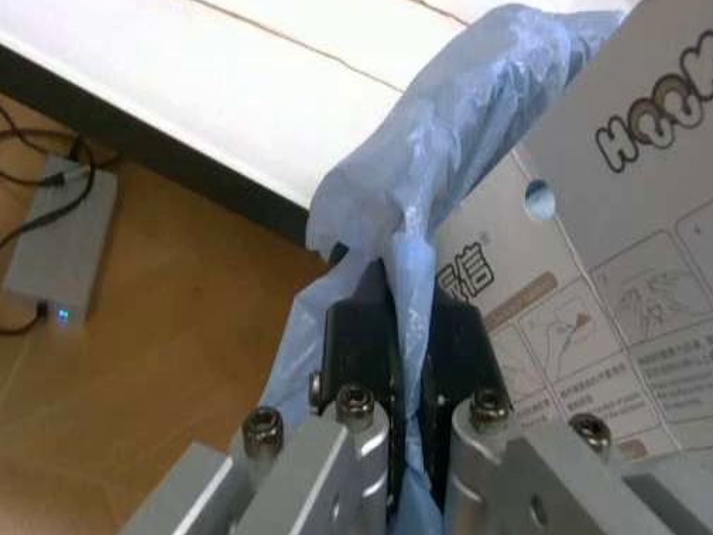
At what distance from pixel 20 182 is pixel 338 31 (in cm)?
93.7

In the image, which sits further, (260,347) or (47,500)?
(260,347)

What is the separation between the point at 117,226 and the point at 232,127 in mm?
905

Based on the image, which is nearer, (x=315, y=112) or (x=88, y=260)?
(x=315, y=112)

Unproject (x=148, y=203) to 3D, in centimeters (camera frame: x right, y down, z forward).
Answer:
(-47.5, -10.9, 105.4)

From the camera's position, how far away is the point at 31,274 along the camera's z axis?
853 millimetres

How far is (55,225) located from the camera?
0.906 meters

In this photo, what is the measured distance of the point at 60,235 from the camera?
902mm

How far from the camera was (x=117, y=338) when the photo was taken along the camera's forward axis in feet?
3.003

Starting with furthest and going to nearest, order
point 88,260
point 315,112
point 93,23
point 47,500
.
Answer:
1. point 88,260
2. point 47,500
3. point 315,112
4. point 93,23

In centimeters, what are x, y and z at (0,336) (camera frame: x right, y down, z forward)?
(-64.9, 9.5, 82.7)

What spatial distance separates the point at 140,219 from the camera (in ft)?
3.385

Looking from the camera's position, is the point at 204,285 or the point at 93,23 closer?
the point at 93,23

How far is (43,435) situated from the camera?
0.796 m

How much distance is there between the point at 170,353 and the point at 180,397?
0.074 meters

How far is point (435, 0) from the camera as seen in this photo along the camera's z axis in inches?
13.77

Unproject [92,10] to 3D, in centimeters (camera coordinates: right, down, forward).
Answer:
(-12.3, -9.0, 21.7)

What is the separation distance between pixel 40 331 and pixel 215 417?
34.8cm

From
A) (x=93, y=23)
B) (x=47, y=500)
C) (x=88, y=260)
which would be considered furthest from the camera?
(x=88, y=260)

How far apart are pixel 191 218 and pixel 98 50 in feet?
3.023

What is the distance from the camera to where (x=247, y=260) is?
1.112 m

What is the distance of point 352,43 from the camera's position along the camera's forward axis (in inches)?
11.32

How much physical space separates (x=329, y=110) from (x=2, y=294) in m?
0.886
